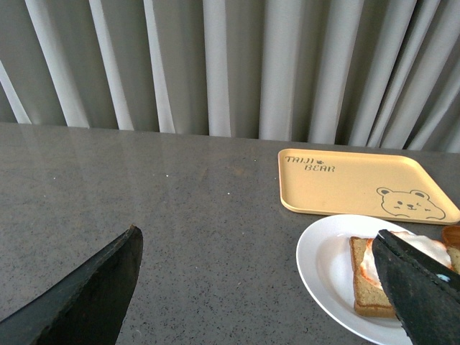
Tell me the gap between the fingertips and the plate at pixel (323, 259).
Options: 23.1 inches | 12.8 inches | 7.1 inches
12.8 inches

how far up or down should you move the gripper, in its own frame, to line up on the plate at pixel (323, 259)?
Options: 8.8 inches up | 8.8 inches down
8.8 inches down

